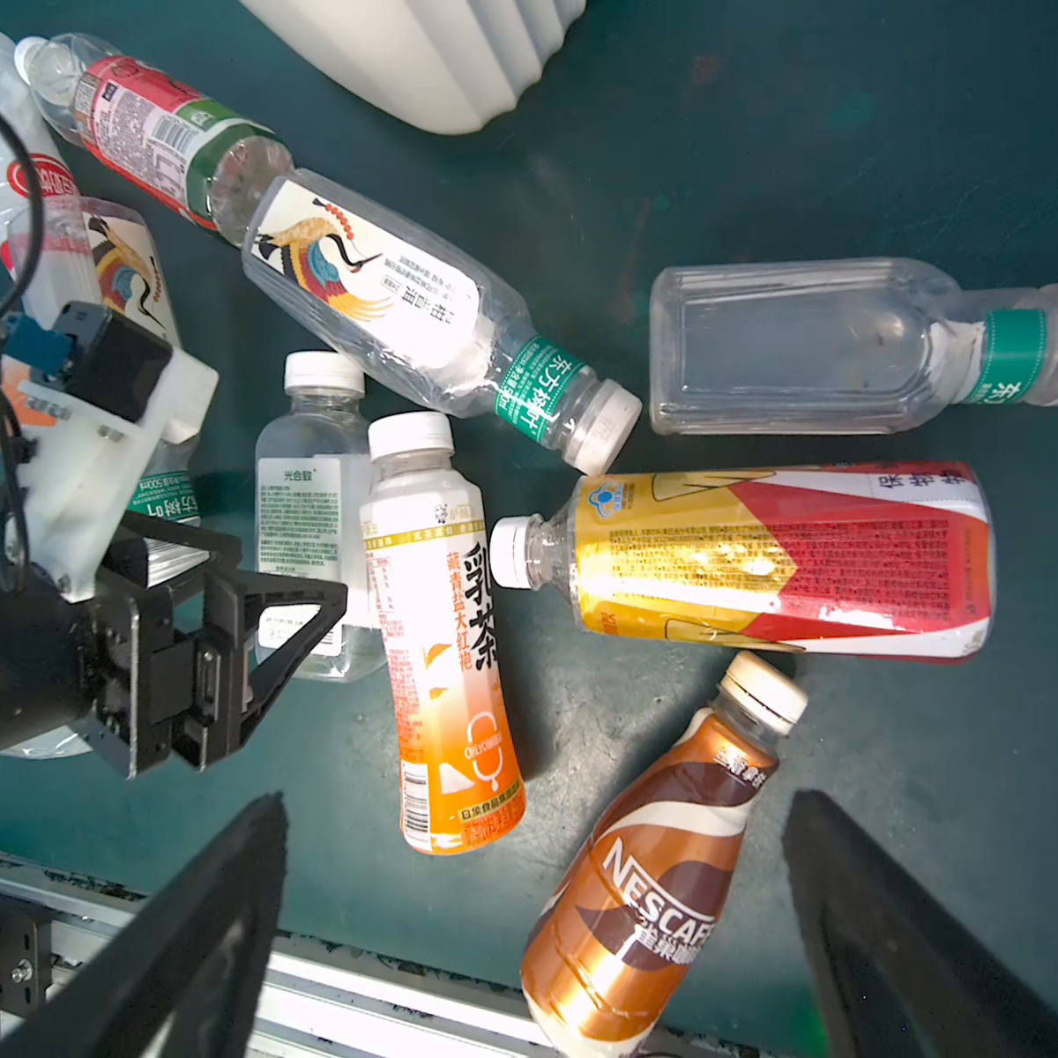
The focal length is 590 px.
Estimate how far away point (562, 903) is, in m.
0.25
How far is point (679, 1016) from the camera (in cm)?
28.4
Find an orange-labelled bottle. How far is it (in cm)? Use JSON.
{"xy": [629, 916], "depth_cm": 23.3}
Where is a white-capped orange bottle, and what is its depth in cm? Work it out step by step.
Pixel: (424, 512)
Edge pixels: (384, 639), (491, 625)
Apparent span = sqrt((491 - 384)**2 + (639 - 625)**2) = 108 px
Real span ~ 4.9 cm
Depth = focal length * real span / apparent span = 590 * 4.9 / 108 = 26.8 cm
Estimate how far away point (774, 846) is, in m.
0.27
